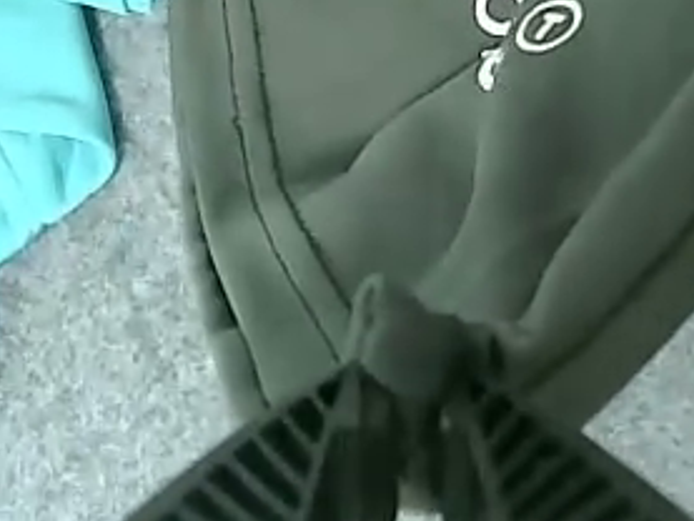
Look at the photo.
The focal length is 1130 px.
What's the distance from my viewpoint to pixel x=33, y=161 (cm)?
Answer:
Maybe 27.6 centimeters.
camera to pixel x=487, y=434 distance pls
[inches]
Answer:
That's 4.6 inches.
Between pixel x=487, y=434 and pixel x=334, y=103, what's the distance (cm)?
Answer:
It's about 12.9 centimeters.
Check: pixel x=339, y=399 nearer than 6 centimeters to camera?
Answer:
No
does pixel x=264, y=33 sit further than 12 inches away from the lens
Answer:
No
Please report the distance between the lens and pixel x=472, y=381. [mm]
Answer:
Looks like 130 millimeters.
